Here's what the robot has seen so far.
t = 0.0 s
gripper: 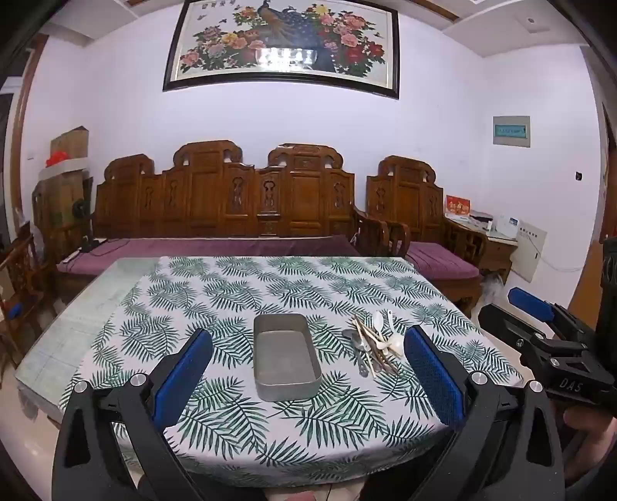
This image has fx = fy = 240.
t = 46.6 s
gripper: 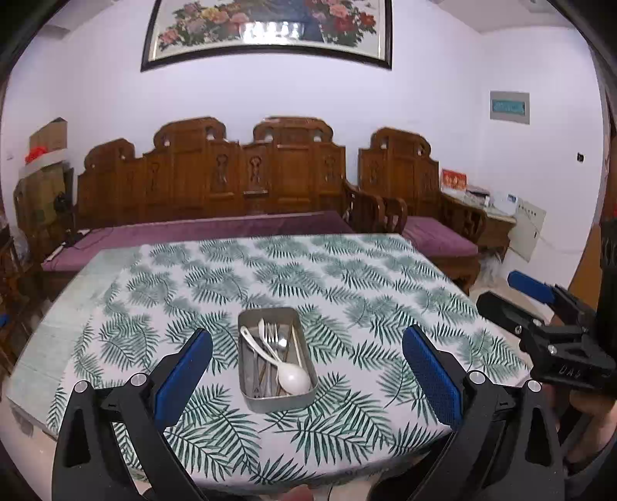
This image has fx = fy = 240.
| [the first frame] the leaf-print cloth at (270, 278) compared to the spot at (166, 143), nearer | the leaf-print cloth at (270, 278) |
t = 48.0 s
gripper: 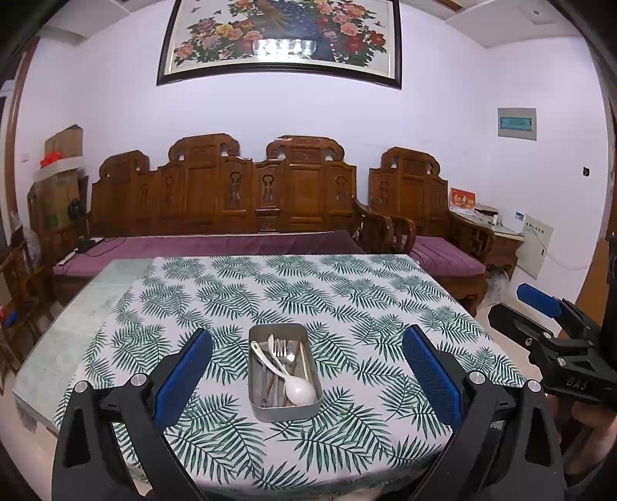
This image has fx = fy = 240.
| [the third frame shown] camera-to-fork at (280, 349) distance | 0.49 m |
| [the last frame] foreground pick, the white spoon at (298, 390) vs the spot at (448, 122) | the white spoon at (298, 390) |
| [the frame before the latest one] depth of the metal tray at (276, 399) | 0.31 m |
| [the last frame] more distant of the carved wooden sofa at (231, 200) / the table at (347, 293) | the carved wooden sofa |
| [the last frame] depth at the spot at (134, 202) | 1.38 m |
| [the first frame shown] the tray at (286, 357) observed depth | 0.49 m |
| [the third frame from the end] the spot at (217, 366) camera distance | 0.44 m |
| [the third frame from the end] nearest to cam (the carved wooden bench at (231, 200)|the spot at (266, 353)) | the spot at (266, 353) |
